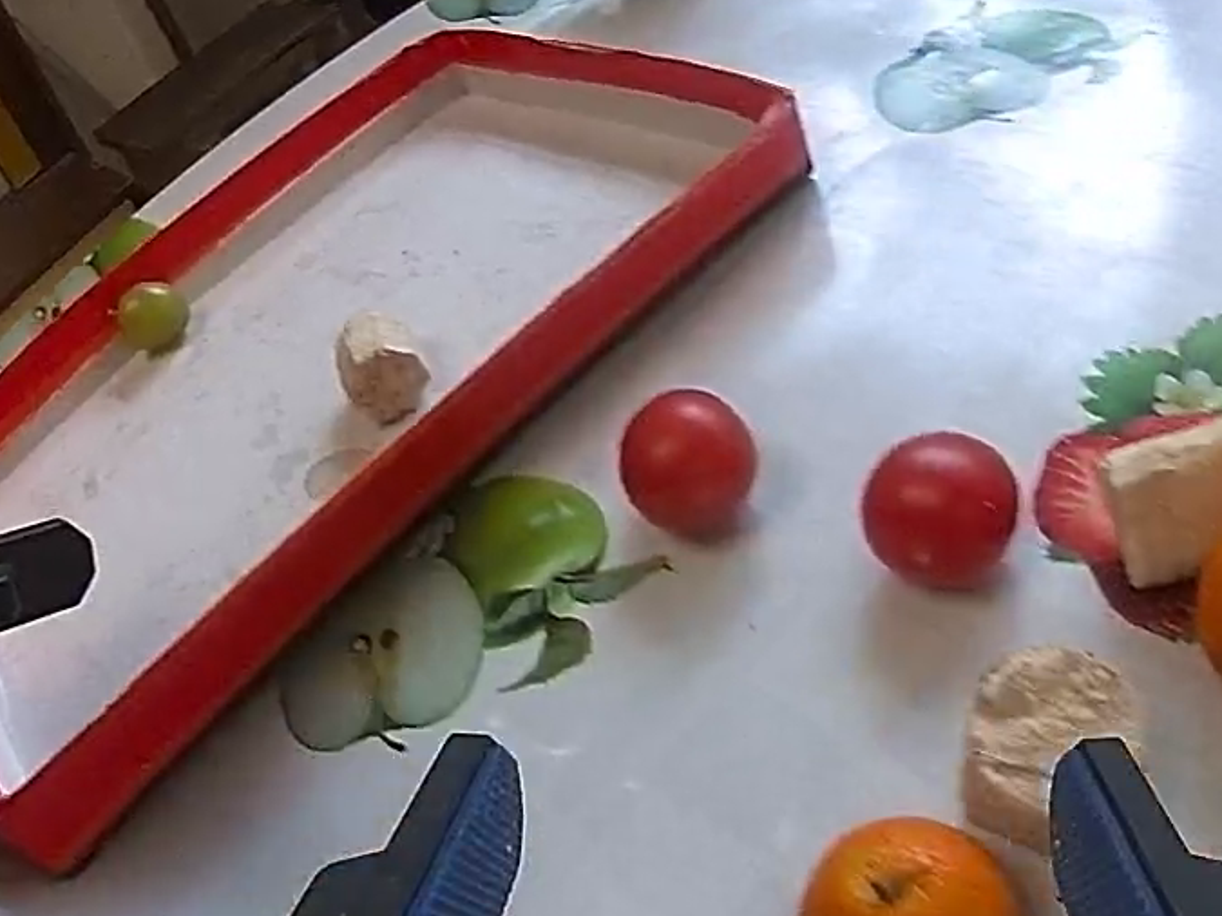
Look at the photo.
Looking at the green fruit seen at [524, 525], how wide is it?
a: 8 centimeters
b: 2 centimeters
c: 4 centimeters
c
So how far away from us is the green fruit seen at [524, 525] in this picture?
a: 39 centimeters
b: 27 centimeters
b
